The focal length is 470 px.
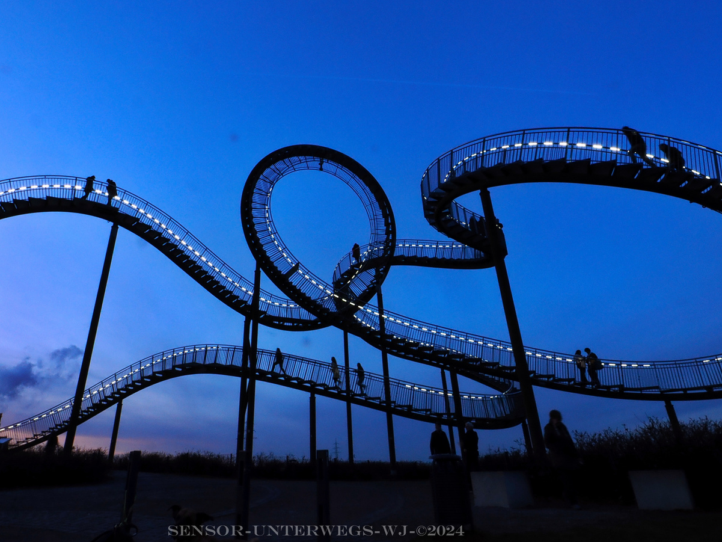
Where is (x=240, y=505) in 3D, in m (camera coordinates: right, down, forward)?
(-1.58, 3.02, 6.04)

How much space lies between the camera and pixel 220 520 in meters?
9.52

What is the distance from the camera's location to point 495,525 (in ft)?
26.2

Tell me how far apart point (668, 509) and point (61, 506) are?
1371cm

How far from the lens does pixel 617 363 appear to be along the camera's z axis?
21.3m

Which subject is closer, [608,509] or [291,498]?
[608,509]

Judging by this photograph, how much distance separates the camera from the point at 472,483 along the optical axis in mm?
12162

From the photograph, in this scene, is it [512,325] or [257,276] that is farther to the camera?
[257,276]

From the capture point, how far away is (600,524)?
25.8 ft

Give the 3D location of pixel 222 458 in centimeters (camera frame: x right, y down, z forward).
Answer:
(-658, 876, 2182)

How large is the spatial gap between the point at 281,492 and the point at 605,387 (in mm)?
14460

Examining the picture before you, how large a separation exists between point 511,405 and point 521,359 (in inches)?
277

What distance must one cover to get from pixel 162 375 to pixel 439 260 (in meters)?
15.6

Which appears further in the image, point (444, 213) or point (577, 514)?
point (444, 213)

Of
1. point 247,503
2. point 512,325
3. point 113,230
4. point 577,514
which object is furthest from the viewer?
point 113,230

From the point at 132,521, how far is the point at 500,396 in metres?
18.6

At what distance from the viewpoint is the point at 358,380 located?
23.4m

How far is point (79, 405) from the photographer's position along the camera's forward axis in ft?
65.1

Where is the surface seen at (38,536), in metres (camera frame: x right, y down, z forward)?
(-5.56, 4.56, 7.75)

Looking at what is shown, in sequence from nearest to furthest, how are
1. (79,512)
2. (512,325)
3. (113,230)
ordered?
(79,512) → (512,325) → (113,230)

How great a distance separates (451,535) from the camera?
21.3 feet

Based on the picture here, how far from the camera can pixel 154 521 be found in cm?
955

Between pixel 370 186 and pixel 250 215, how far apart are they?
6.73 meters
